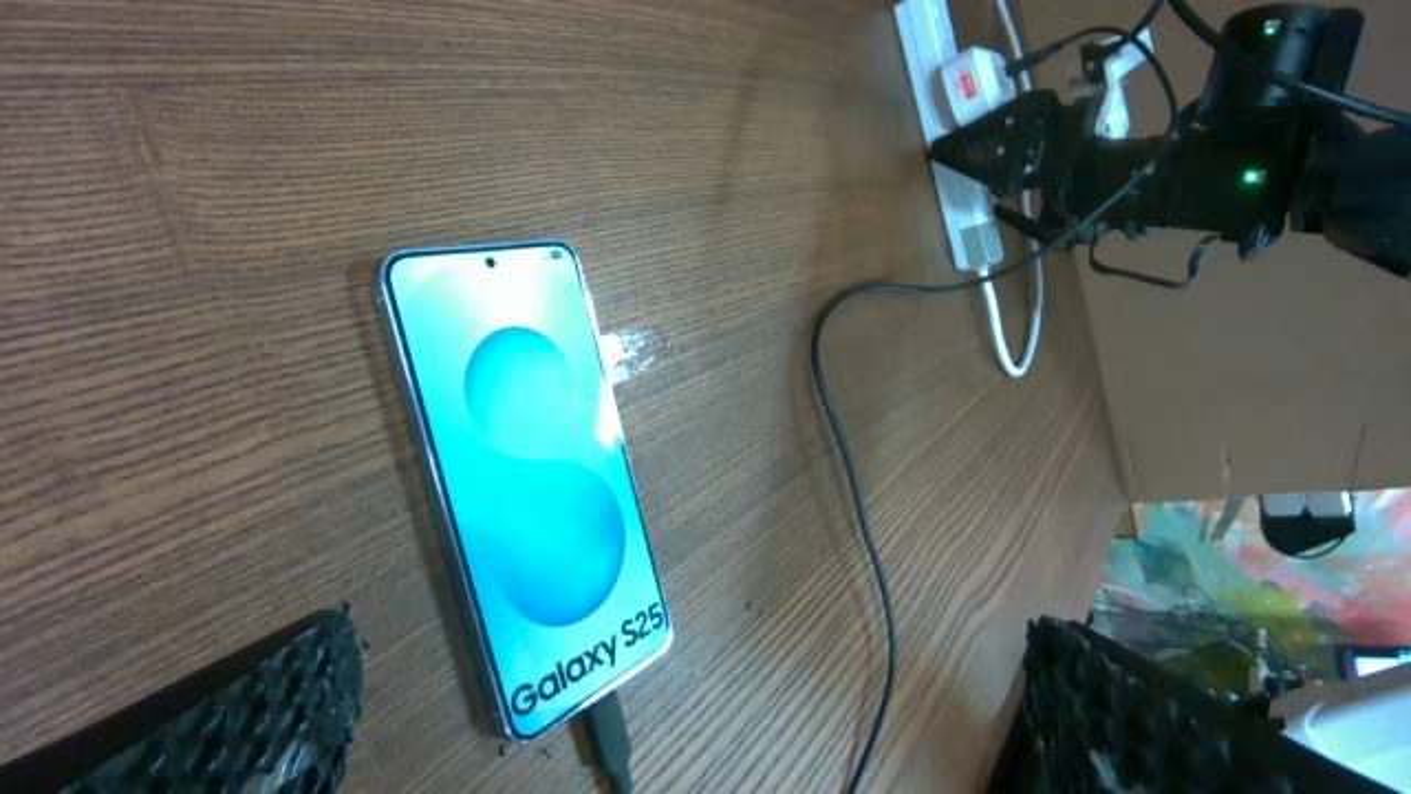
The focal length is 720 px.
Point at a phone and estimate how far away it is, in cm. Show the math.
Pixel: (488, 307)
Endpoints: (472, 248), (592, 703)
Size in the image = √((592 - 472)² + (703 - 248)²) = 471 px
Actual size ≈ 14.5 cm
Depth = focal length · actual size / size in the image = 720 · 14.5 / 471 = 22.2 cm
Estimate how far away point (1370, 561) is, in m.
1.642
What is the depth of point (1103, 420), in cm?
82.9
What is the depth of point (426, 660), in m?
0.195
